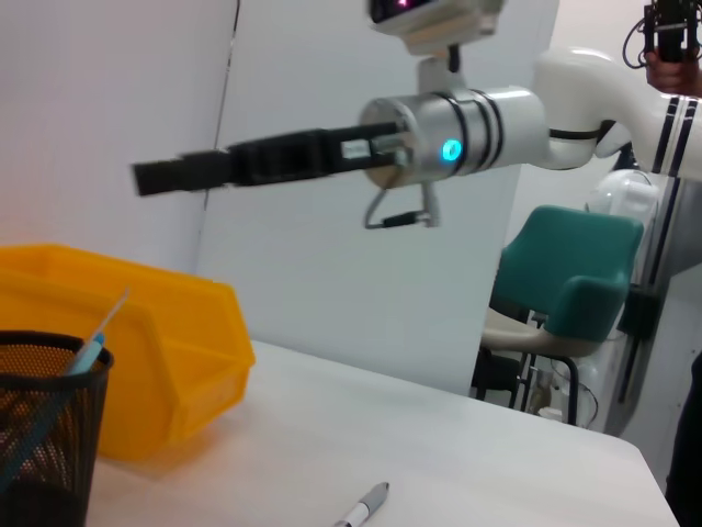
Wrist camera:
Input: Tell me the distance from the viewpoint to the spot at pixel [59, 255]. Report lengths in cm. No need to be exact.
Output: 62 centimetres
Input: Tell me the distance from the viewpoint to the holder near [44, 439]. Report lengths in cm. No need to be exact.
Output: 35 centimetres
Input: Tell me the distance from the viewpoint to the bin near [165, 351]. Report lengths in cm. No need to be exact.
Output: 46 centimetres
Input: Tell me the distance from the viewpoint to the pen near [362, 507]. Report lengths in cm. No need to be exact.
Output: 47 centimetres
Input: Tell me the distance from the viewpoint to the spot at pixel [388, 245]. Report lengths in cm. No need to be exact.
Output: 87 centimetres
